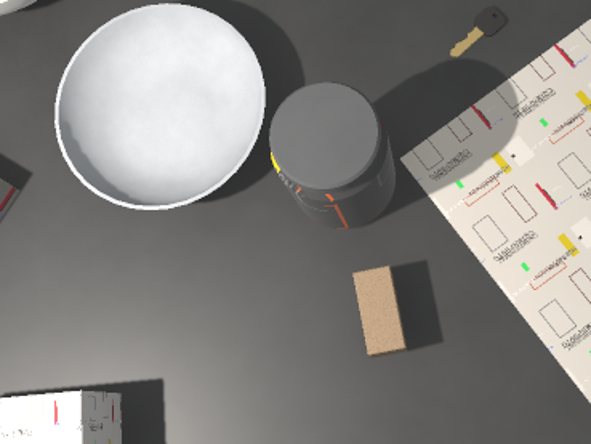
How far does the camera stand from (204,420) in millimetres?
616

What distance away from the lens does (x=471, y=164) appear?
625 mm

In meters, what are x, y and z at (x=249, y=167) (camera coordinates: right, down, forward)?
(-0.037, -0.043, 0.657)

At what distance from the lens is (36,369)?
65.0cm

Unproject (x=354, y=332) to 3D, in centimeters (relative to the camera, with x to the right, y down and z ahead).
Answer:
(4.5, 8.4, 61.1)

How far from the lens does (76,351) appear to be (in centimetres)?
64.8

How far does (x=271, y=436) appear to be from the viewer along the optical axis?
604mm

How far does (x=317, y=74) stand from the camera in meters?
0.665

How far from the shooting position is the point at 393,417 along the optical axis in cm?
59.1

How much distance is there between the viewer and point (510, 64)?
63.8 centimetres

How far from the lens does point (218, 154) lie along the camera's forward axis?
2.157 ft

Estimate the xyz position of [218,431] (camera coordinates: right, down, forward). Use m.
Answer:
(-0.058, 0.159, 0.612)
